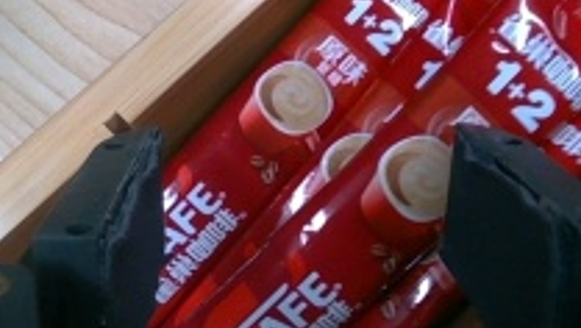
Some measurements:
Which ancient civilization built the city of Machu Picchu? The Inca civilization built Machu Picchu.
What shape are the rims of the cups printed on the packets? Round, seen as ovals
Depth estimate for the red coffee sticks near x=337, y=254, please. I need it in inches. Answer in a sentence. Looking through the camera, the red coffee sticks near x=337, y=254 is about 4.2 in away.
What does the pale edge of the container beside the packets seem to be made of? Wood
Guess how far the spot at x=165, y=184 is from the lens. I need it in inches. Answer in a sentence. In this image, the depth of the spot at x=165, y=184 is roughly 4.7 in.
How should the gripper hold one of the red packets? Gently, without tearing the wrapper
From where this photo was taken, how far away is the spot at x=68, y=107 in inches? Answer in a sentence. The range from the camera to the spot at x=68, y=107 is 4.3 in.
